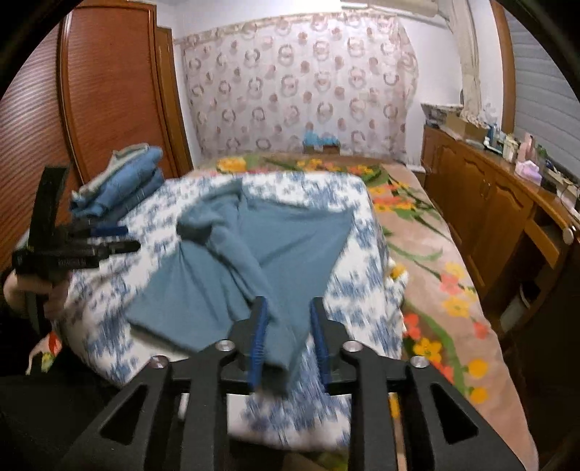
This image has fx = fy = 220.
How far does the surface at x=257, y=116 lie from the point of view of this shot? Roughly 2.084 m
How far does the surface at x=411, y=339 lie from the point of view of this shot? Roughly 0.475 m
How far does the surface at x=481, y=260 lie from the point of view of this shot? Roughly 1.088 m
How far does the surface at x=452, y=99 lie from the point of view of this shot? Roughly 1.493 m
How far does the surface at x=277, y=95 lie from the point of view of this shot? Roughly 1.921 m
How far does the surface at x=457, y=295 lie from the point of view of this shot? Roughly 0.551 m
